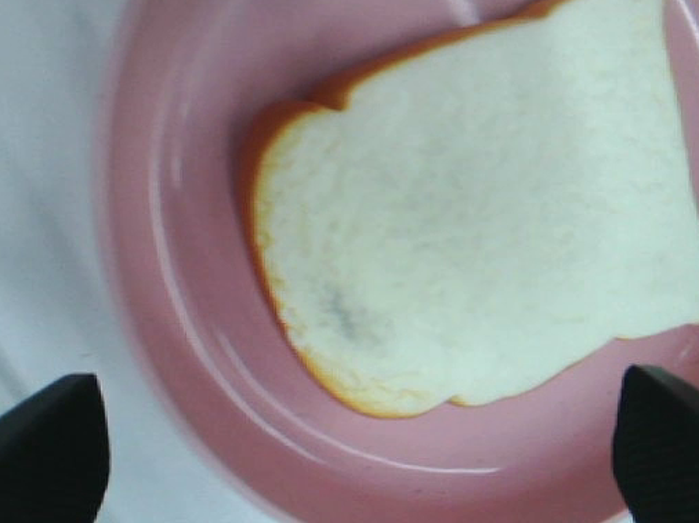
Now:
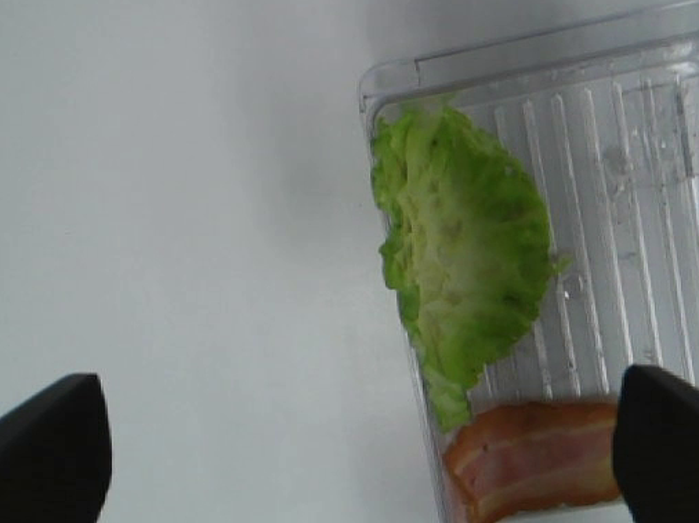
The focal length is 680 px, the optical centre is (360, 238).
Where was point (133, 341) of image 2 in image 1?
out of view
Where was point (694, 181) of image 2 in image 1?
out of view
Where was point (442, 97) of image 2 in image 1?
out of view
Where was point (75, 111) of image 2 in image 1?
out of view
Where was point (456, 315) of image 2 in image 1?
out of view
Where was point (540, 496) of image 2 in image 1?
out of view
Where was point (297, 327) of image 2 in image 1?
out of view
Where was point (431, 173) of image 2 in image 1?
out of view
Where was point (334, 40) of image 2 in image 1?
out of view
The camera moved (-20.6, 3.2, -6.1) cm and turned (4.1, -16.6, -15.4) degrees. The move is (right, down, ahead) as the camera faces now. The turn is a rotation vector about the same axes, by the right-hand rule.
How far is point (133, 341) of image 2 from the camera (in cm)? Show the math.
In image 1: out of view, so can't triangulate
Depth by eye ≈ 28.6 cm
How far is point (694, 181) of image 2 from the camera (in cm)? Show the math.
In image 1: out of view, so can't triangulate
Depth by eye ≈ 26.4 cm
